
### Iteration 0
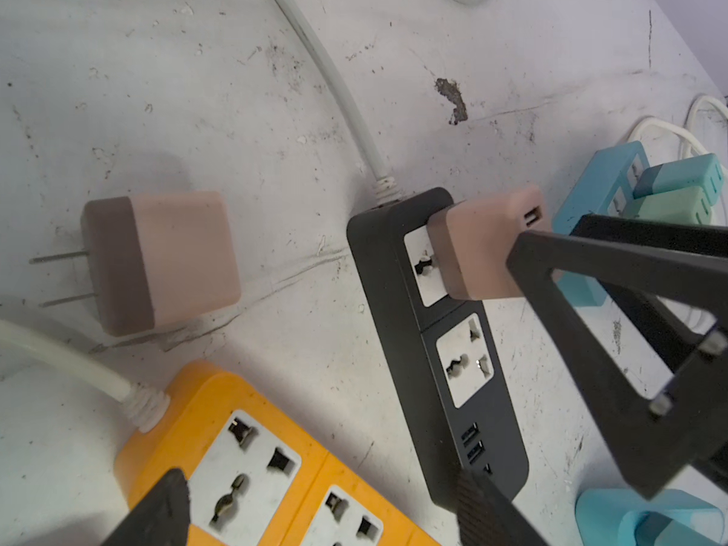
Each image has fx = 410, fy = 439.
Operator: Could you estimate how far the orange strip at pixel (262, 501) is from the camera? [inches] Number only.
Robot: 5.6
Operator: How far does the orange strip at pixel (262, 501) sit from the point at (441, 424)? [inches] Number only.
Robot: 3.8

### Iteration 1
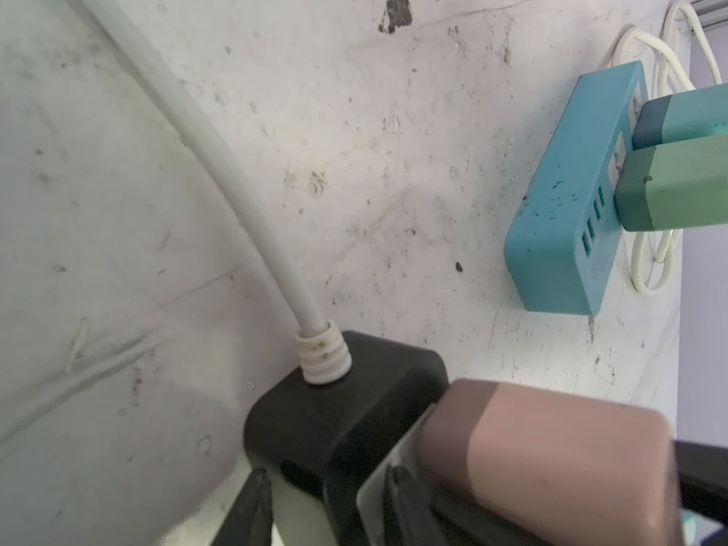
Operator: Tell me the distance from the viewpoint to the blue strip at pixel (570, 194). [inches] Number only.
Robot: 8.1

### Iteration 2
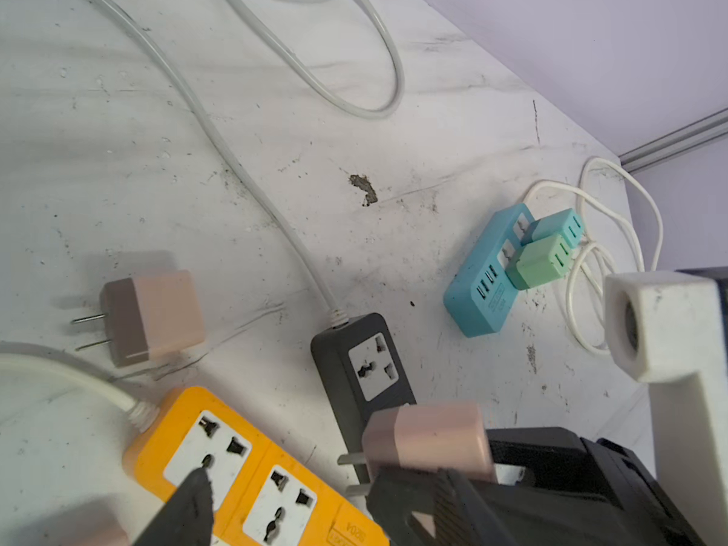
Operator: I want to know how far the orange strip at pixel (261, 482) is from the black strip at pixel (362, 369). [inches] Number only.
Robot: 3.7
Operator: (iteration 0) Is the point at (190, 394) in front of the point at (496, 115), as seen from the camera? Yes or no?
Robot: Yes
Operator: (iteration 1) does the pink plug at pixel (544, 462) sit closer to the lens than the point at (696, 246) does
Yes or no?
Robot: Yes
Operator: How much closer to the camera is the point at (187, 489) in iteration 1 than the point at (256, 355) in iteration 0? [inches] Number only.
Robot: 3.2
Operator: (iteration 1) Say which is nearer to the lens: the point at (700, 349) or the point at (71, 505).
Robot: point at (71, 505)
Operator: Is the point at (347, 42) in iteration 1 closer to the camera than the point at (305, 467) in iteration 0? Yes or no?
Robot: Yes
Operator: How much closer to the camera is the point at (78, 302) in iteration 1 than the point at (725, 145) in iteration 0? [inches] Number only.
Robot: 22.4
